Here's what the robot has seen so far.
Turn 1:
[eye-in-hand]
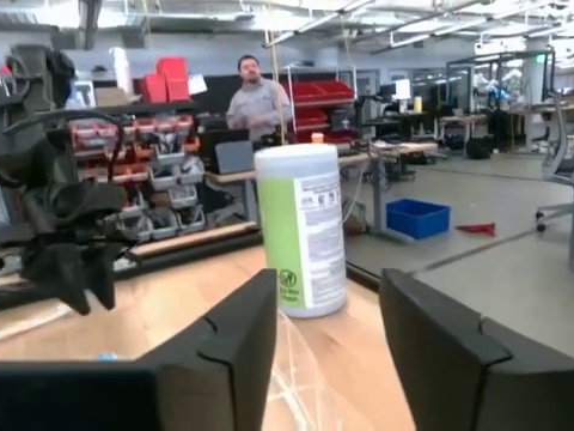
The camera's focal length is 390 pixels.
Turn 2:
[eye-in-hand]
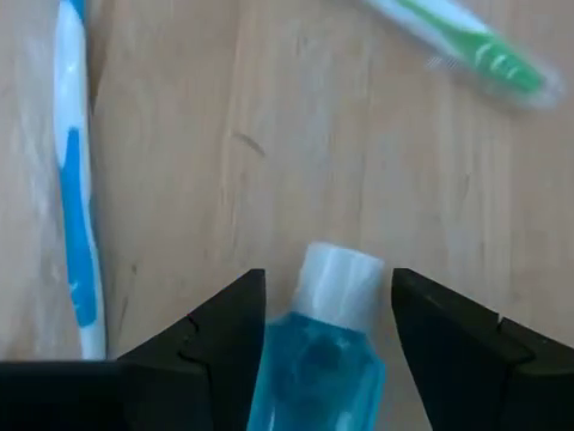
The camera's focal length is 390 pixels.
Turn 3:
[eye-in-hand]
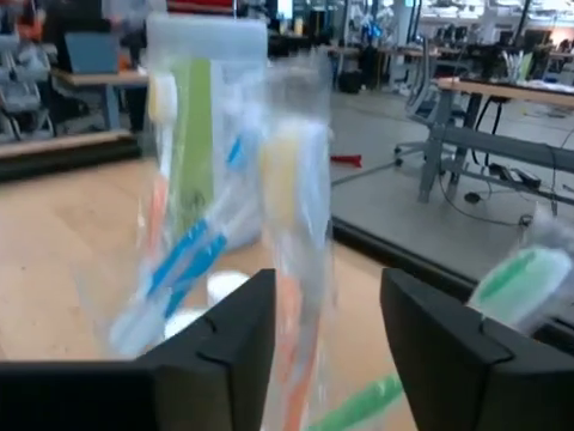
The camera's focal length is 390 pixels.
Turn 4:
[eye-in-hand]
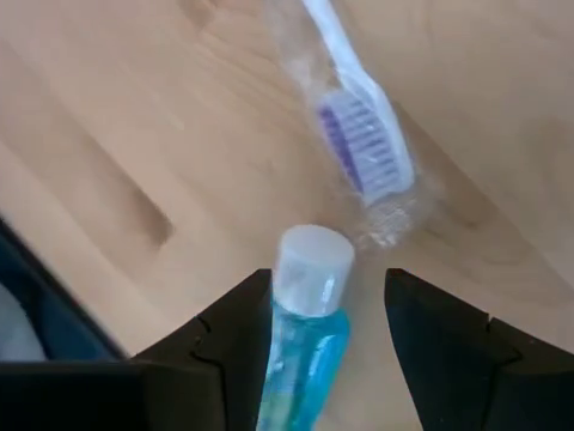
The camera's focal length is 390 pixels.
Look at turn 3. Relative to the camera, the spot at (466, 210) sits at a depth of 265 cm.
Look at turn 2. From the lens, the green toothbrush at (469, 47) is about 12 cm away.
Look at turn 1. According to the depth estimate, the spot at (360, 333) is 45 cm from the camera.
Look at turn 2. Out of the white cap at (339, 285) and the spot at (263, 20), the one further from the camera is the spot at (263, 20).
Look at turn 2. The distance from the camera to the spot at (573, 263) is 11 cm.
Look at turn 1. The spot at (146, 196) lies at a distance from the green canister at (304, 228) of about 204 cm.
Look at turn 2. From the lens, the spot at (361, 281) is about 11 cm away.
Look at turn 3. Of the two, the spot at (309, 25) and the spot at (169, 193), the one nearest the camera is the spot at (169, 193).
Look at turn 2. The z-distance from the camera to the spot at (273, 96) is 13 cm.
